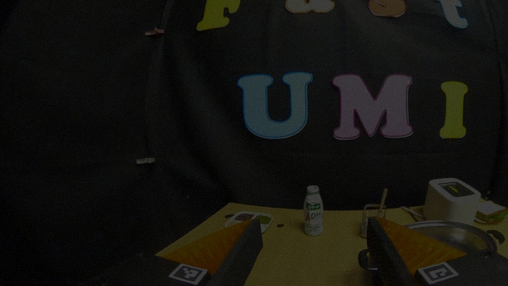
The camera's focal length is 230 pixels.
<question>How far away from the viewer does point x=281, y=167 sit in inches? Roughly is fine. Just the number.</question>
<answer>38</answer>
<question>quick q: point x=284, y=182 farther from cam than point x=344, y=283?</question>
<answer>Yep</answer>
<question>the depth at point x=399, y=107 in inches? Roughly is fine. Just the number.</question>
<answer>30</answer>
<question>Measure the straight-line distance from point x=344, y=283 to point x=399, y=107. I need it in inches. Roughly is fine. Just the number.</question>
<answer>31</answer>
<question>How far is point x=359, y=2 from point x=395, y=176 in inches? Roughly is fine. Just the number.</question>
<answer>38</answer>
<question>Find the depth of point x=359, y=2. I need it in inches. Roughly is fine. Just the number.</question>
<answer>31</answer>
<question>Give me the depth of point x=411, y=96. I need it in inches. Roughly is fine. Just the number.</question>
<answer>30</answer>
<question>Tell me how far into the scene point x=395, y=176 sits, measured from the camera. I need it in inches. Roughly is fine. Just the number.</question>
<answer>32</answer>
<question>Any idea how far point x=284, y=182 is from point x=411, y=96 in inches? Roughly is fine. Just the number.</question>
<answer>28</answer>
